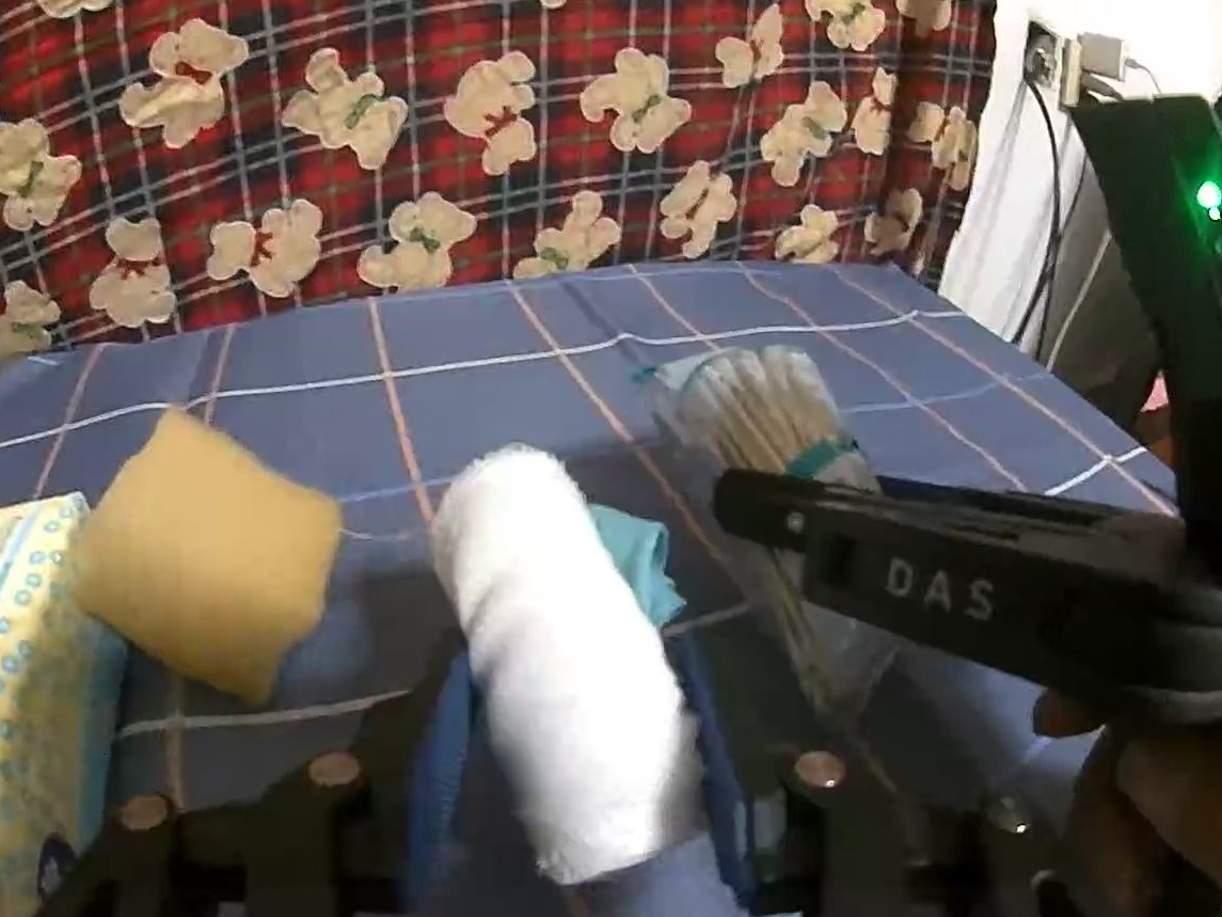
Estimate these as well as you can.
The rolled white cloth at (575, 670) narrower than 0.01 meters? Yes or no?
no
quick one: does the yellow sponge move right or left to get to the rolled white cloth at (575, 670)?
right
which way does the blue checked bed cover at (863, 350) need to move to get to the teal cloth at (634, 553)? left or right?
left
